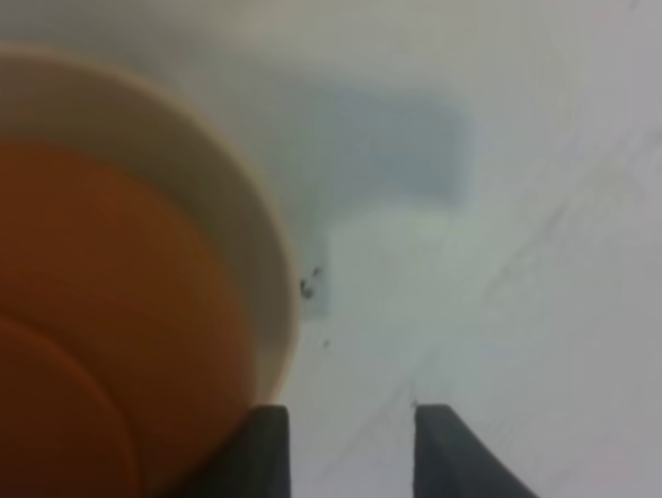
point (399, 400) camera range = 17.3 centimetres
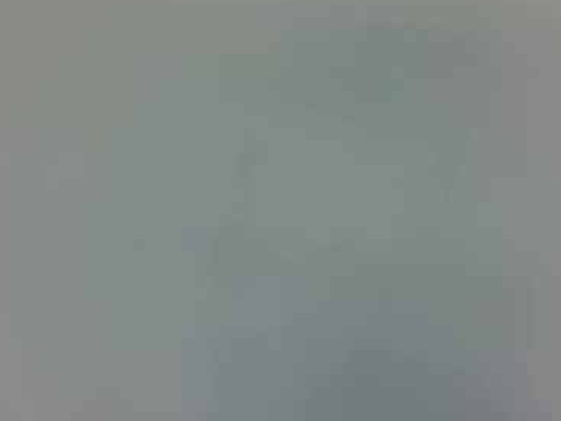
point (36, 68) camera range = 51.1 centimetres
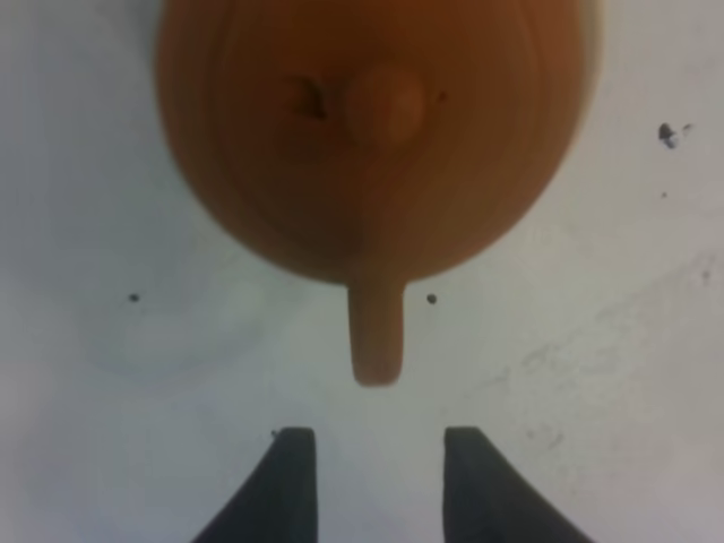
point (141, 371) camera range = 23.2 centimetres
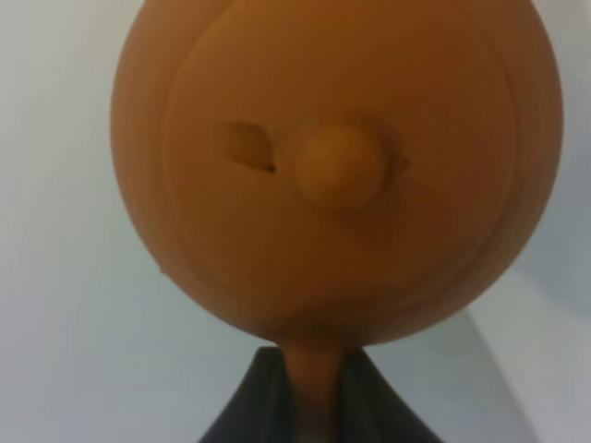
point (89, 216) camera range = 20.3 centimetres
